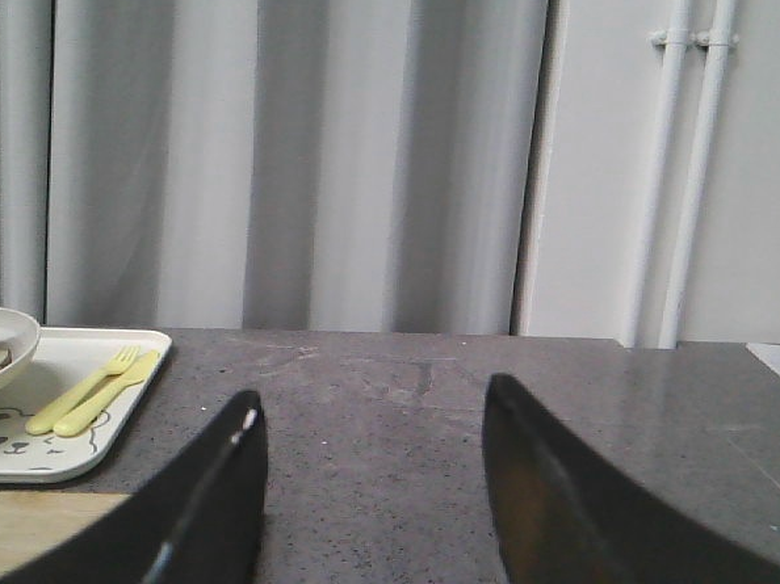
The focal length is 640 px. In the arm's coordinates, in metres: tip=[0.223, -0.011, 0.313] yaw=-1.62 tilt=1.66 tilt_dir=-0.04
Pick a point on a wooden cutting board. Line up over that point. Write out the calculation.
Wooden cutting board: at (5, 528)
Where the gripper would land: below the picture
Offset right in the picture ≈ -0.215 m
Offset up in the picture ≈ 0.218 m
Picture right, in the arm's axes = (cos(yaw), sin(yaw)) = (cos(-1.62), sin(-1.62)) = (-0.049, -0.999)
Picture up, in the arm's axes = (-sin(yaw), cos(yaw)) = (0.999, -0.049)
Move = offset right × picture right + offset up × picture up = -0.215 × (-0.049, -0.999) + 0.218 × (0.999, -0.049) = (0.228, 0.204) m
Target = tip + move = (0.223, -0.011) + (0.228, 0.204) = (0.451, 0.193) m
Distance to move = √(0.228² + 0.204²) = 0.306 m
Lined up already (within 0.02 m)? 0.306 ≥ 0.02, so no
